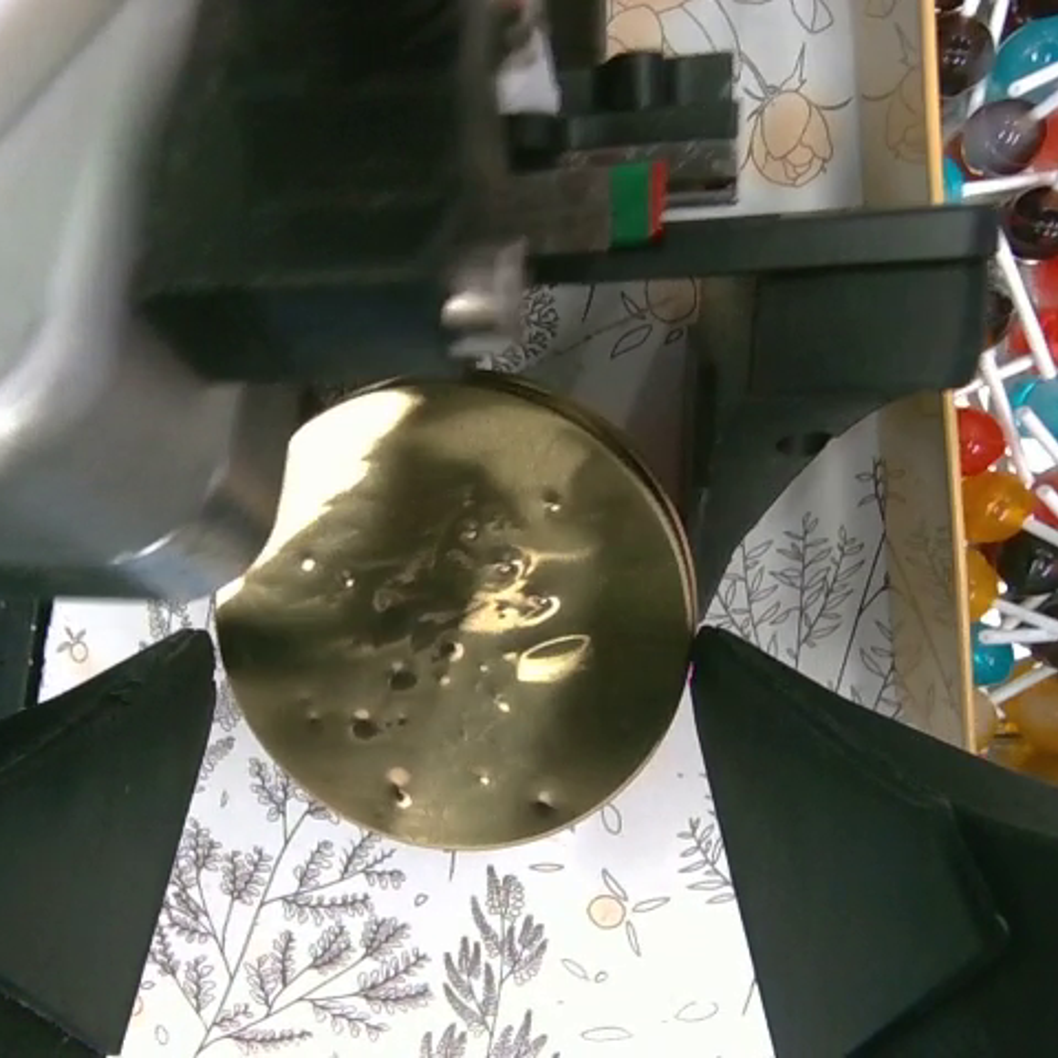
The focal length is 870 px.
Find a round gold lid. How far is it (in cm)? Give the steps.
Position in the image: (455, 629)
Endpoints: (373, 827), (561, 402)
Apparent span = √((561 − 373)² + (827 − 402)²) = 465 px
Actual span ≈ 8.1 cm
Depth = focal length × actual span / apparent span = 870 × 8.1 / 465 = 15.2 cm
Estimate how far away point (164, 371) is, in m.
0.04
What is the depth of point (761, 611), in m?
0.20
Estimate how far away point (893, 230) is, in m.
0.08
